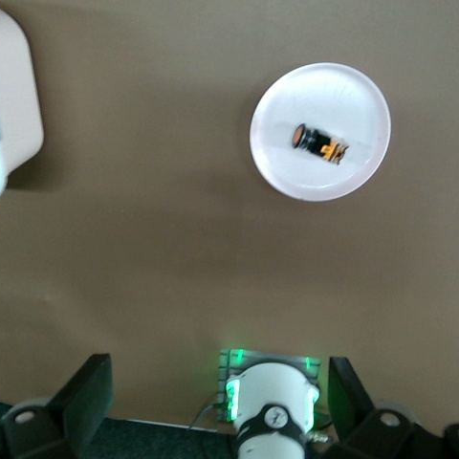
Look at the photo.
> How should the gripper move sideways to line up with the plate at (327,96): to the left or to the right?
right
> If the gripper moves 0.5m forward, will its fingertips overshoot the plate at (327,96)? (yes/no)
yes
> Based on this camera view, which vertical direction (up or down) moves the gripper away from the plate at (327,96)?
down
